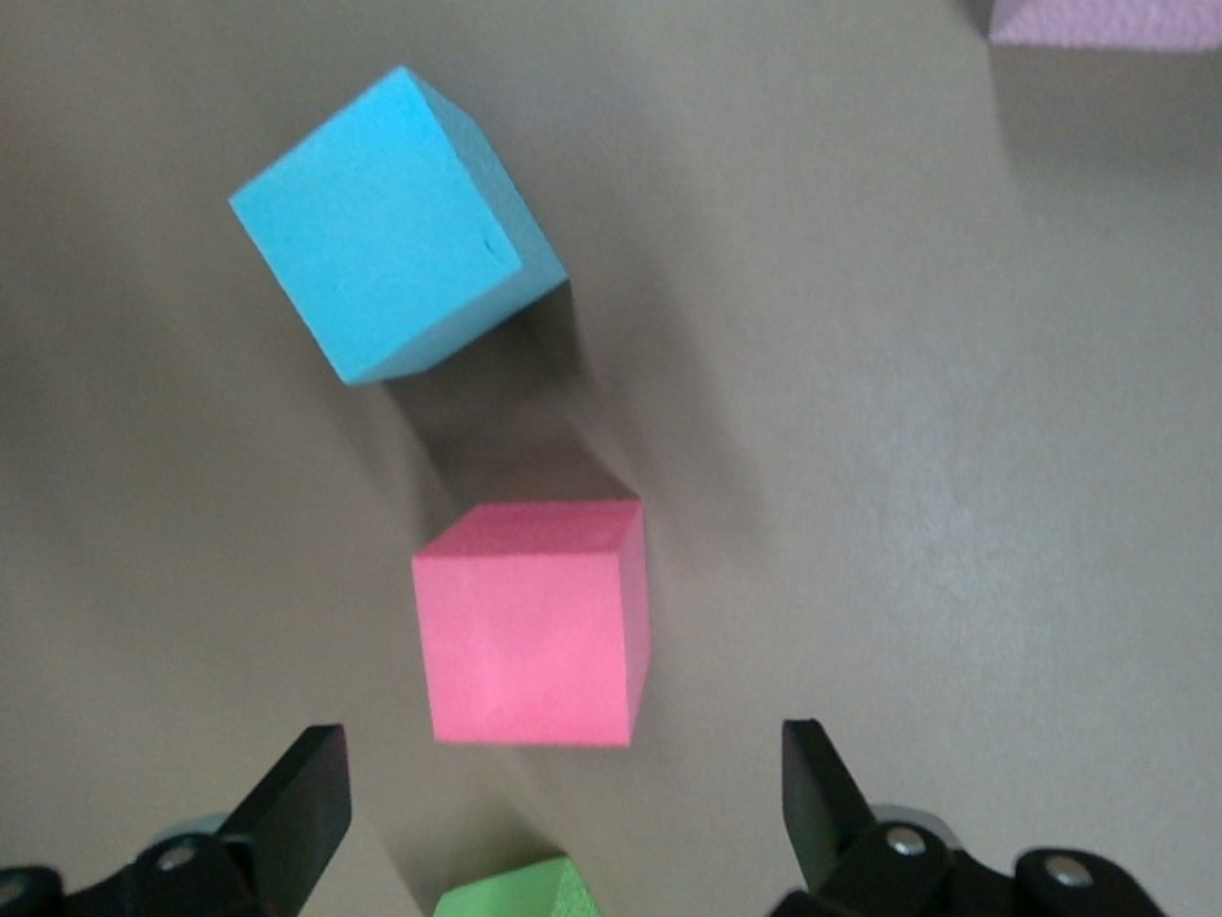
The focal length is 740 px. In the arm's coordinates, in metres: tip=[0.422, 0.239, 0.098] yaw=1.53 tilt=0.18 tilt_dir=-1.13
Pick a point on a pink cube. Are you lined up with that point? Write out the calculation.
Pink cube: at (531, 591)
Where the gripper would land: (599, 645)
Gap right in the picture ~ -0.019 m
Gap up in the picture ~ 0.015 m
Picture right, in the arm's axes = (cos(yaw), sin(yaw)) = (cos(1.53), sin(1.53)) = (0.041, 0.999)
Picture up, in the arm's axes = (-sin(yaw), cos(yaw)) = (-0.999, 0.041)
Move = gap right * picture right + gap up * picture up = -0.019 * (0.041, 0.999) + 0.015 * (-0.999, 0.041) = (-0.016, -0.018) m
Goal = tip + move = (0.422, 0.239) + (-0.016, -0.018) = (0.406, 0.221) m
Distance to move = sqrt((-0.016)**2 + (-0.018)**2) = 0.024 m
Lined up (within 0.02 m)? 0.024 >= 0.02, so no
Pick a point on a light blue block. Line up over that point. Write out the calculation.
Light blue block: at (392, 224)
Where the gripper would land: (599, 645)
Gap right in the picture ~ -0.053 m
Gap up in the picture ~ 0.114 m
Picture right, in the arm's axes = (cos(yaw), sin(yaw)) = (cos(1.53), sin(1.53)) = (0.041, 0.999)
Picture up, in the arm's axes = (-sin(yaw), cos(yaw)) = (-0.999, 0.041)
Move = gap right * picture right + gap up * picture up = -0.053 * (0.041, 0.999) + 0.114 * (-0.999, 0.041) = (-0.116, -0.048) m
Goal = tip + move = (0.422, 0.239) + (-0.116, -0.048) = (0.306, 0.191) m
Distance to move = sqrt((-0.116)**2 + (-0.048)**2) = 0.126 m
Lined up to begin with (within 0.02 m)? 0.126 >= 0.02, so no
